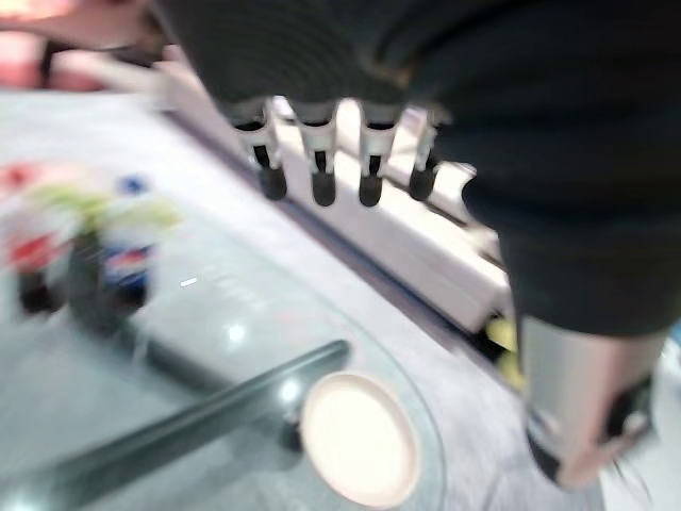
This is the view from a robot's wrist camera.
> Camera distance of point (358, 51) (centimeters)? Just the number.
6.5
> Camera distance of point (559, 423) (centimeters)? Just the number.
10.2
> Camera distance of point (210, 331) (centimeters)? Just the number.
57.2
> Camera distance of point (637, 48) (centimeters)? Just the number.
4.6
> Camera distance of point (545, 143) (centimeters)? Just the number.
5.7
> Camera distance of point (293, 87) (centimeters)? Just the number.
7.8
